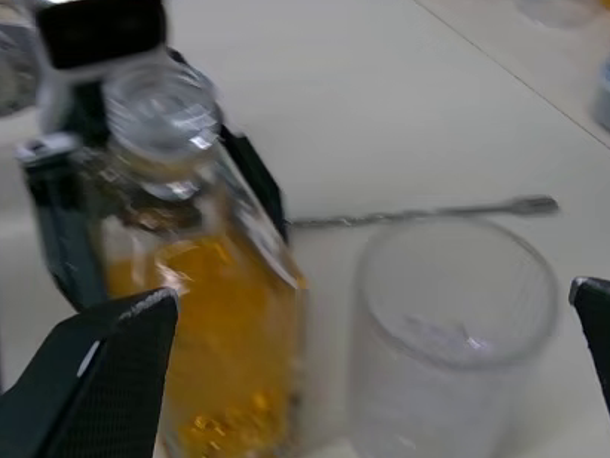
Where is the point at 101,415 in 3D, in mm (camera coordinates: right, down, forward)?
(-24, 22, 70)

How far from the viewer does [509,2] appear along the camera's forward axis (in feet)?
1.856

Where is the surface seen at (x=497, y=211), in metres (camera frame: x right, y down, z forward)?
(0.119, -0.011, 0.360)

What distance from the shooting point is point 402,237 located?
213 millimetres

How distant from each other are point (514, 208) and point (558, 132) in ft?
0.320

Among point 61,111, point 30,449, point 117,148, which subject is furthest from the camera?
point 61,111

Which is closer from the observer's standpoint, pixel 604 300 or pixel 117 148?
pixel 604 300

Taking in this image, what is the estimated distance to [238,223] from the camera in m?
0.183

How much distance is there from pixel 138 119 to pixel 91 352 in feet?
0.297

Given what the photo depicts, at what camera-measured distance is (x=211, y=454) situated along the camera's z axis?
0.223 metres

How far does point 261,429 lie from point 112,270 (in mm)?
89

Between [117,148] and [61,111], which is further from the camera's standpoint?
[61,111]

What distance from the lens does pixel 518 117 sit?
434 mm

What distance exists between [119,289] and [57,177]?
0.051 meters

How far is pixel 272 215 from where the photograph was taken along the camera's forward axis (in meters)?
0.224

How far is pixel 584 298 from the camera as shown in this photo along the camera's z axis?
0.095m

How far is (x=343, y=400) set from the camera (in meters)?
0.269

